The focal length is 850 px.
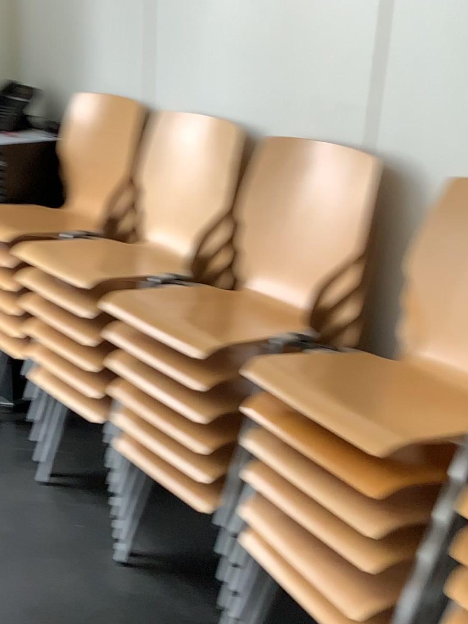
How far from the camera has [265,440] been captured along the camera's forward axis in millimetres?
1811

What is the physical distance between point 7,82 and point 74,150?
2.70 ft

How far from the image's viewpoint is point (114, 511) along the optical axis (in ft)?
7.99

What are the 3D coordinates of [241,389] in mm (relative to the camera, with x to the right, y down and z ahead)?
(17, 172, 1892)

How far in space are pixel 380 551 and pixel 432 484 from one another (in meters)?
0.18

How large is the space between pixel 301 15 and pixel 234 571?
1445 mm

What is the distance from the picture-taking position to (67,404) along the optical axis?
2.50 meters

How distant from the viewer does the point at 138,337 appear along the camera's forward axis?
82.3 inches

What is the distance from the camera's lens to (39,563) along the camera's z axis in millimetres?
2429

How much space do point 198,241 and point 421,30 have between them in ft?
2.84

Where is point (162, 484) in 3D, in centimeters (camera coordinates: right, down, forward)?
(-18, 44, 212)

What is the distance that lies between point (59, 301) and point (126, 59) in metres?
0.97

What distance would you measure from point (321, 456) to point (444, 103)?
857 millimetres

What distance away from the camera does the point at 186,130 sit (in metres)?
2.56

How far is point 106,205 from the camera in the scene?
2.81m

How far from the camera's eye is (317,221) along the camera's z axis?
212 centimetres

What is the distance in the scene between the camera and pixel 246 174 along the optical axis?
2.42 meters

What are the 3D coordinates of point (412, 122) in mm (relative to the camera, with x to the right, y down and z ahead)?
(417, -442, 2018)
